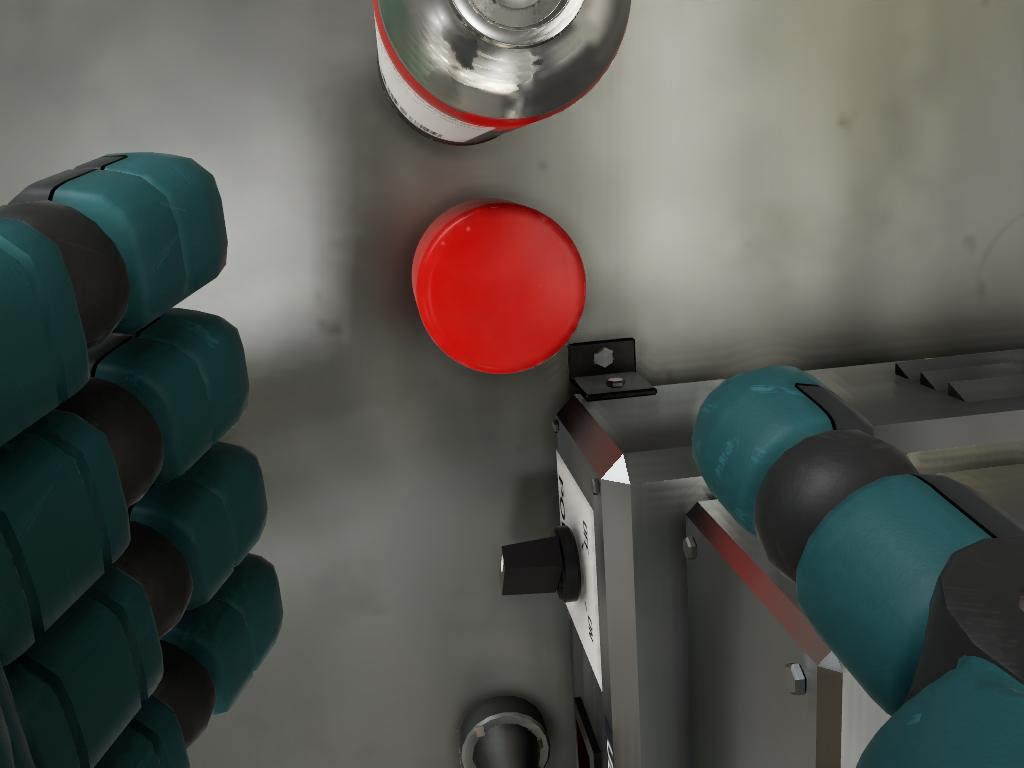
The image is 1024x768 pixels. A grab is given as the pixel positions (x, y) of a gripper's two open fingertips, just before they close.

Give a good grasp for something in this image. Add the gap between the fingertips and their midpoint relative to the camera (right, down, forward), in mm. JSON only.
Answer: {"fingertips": [[415, 354], [569, 205]], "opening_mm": 86, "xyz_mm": [-8, -41, 356]}

